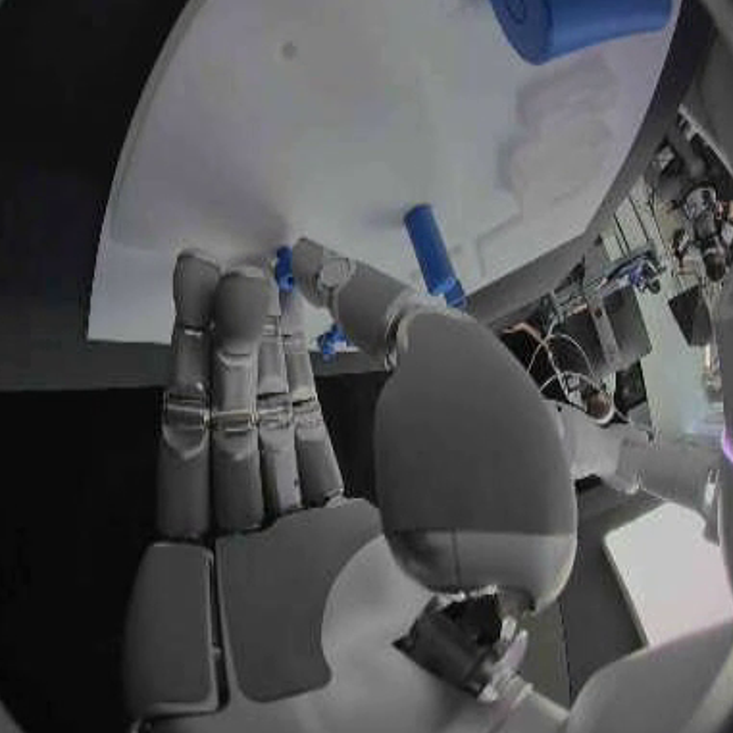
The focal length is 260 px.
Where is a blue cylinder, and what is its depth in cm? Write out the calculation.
Location: (439, 276)
Opposite edges: (416, 206), (445, 293)
Apparent span = √((445 - 416)² + (293 - 206)²) = 92 px
Real span ≈ 4.1 cm
Depth = focal length × real span / apparent span = 260 × 4.1 / 92 = 11.6 cm
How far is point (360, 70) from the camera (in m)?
0.062
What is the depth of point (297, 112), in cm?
6.9
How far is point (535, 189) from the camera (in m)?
0.145
